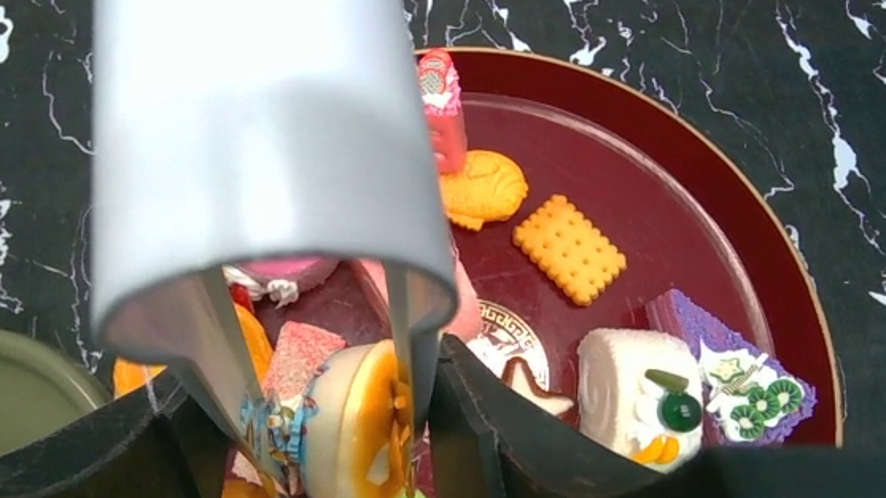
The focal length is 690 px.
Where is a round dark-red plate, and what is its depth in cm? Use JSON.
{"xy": [708, 245], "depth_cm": 32.5}
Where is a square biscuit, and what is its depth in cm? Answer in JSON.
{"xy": [570, 245], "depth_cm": 31.5}
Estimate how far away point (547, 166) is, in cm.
33.4
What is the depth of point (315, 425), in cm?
14.8
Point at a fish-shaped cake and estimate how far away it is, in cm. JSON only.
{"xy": [481, 190], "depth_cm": 31.1}
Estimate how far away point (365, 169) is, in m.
0.079
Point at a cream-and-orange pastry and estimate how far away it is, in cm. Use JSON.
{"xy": [366, 436], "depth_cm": 14.8}
